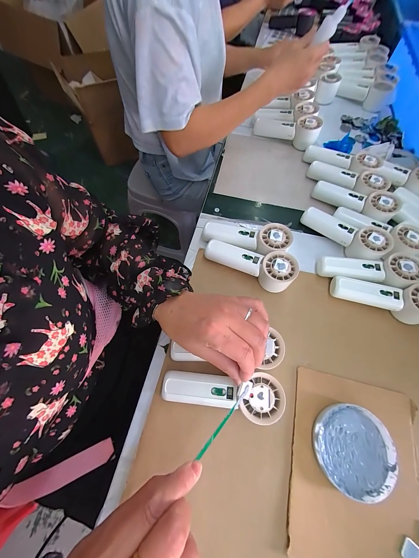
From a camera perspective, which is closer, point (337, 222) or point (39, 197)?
point (39, 197)

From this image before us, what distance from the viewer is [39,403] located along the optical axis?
0.20 metres

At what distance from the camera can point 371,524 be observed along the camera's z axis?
25.8cm

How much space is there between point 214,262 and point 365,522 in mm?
397

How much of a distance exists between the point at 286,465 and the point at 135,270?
325mm

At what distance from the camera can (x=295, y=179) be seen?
1.647 feet

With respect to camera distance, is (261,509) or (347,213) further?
(347,213)

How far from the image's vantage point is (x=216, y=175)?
503 millimetres

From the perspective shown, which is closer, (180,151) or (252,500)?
(252,500)

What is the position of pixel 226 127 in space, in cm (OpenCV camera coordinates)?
(3.5, -31.5, 44.1)

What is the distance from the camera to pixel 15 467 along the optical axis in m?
0.19

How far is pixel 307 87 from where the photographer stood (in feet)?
1.81

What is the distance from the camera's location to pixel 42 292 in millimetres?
186

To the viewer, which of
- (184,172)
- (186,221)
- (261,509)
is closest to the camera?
(261,509)

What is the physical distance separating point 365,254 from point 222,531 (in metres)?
0.45

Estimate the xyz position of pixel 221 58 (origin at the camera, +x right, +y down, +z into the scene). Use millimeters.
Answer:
(28, -505, 487)

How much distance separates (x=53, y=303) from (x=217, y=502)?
0.997 feet

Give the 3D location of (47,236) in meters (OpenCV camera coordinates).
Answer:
(-0.144, -0.038, 0.189)

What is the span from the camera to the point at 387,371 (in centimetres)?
33.0

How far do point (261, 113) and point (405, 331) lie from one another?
1.944ft

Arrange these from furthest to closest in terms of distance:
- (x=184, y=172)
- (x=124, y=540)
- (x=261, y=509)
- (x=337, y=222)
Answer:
(x=184, y=172) → (x=337, y=222) → (x=261, y=509) → (x=124, y=540)

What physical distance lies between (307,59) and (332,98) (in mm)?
314

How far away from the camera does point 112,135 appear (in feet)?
4.05
